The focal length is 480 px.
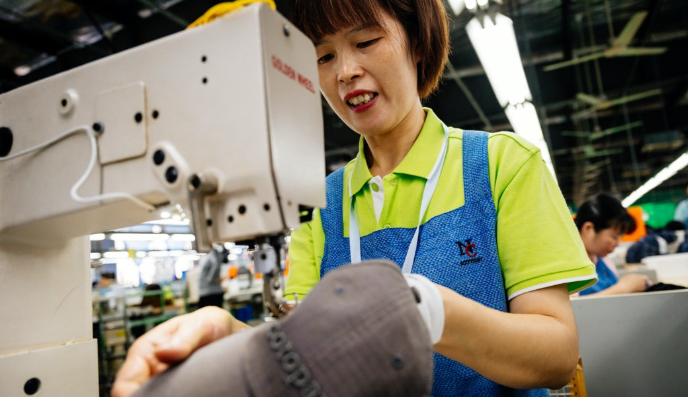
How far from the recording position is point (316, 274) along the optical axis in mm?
1122

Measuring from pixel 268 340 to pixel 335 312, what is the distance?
75mm

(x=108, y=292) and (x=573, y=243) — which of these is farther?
(x=108, y=292)

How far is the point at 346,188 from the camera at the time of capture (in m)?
1.17

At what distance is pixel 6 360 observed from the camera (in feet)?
2.59

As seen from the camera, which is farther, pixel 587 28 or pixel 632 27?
pixel 587 28

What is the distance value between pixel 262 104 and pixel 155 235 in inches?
396

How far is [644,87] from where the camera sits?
845 cm

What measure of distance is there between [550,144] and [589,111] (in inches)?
140

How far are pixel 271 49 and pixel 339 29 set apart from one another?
32 centimetres

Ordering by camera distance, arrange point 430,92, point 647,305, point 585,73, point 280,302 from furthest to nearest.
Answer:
1. point 585,73
2. point 647,305
3. point 430,92
4. point 280,302

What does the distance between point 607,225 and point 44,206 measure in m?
3.51

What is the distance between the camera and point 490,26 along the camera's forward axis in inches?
123

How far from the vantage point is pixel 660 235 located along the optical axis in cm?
712

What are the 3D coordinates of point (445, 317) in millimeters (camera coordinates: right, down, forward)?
(127, 149, 596)

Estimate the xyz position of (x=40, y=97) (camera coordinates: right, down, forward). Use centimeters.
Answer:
(-52, -17, 82)

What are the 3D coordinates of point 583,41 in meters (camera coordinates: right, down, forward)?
(3.48, -2.28, 6.91)

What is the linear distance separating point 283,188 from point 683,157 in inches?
373

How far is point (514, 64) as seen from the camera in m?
3.65

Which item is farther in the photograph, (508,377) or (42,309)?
(42,309)

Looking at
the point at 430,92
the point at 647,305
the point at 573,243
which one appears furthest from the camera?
the point at 647,305

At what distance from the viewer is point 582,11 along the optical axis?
6.13 metres

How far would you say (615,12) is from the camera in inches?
242
